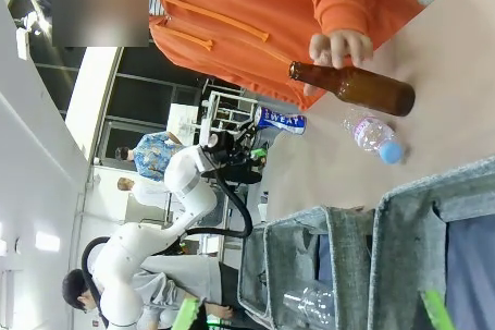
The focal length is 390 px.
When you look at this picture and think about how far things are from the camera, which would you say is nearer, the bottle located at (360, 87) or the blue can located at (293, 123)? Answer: The bottle, by the look of it.
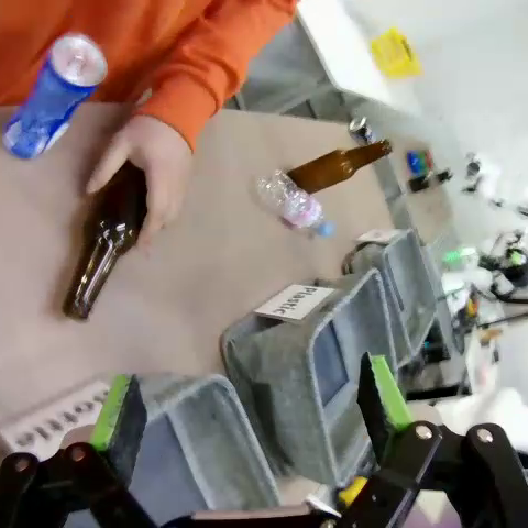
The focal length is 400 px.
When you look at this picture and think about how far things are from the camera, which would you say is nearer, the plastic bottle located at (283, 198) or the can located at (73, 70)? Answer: The can, by the look of it.
